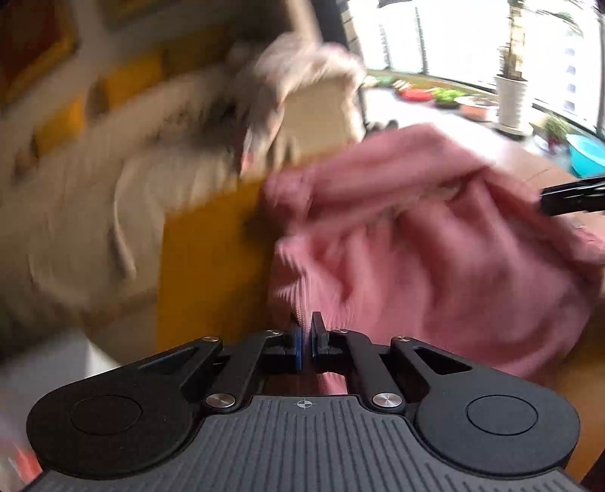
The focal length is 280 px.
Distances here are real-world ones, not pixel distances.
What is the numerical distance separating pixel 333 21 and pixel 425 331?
1434mm

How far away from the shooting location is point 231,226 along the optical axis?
0.363m

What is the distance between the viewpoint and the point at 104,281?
2.817ft

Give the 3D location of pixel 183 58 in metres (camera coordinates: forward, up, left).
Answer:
(1.127, 1.002, 0.623)

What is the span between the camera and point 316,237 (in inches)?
11.00

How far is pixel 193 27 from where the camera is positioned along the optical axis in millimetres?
1106

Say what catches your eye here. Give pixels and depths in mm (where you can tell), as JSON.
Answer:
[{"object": "pink garment", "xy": [435, 265], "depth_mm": 227}, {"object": "teal basin", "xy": [586, 151]}]

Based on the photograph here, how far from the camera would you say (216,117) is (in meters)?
1.147

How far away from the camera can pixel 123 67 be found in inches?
41.41

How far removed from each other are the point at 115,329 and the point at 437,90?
2.990 meters

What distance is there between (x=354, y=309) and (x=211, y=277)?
6.42 inches

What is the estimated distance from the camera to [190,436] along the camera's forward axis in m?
0.049

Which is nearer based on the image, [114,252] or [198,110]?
[114,252]

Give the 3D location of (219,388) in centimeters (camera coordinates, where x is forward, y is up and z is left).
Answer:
(6.6, -3.6, 2.2)

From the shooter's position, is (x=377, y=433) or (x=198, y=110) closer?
(x=377, y=433)

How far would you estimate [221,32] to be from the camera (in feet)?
3.643

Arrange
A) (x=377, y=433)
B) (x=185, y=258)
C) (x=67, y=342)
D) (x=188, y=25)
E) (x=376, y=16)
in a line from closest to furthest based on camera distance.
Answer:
(x=377, y=433)
(x=185, y=258)
(x=67, y=342)
(x=188, y=25)
(x=376, y=16)

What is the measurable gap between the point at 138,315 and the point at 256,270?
3.008 feet
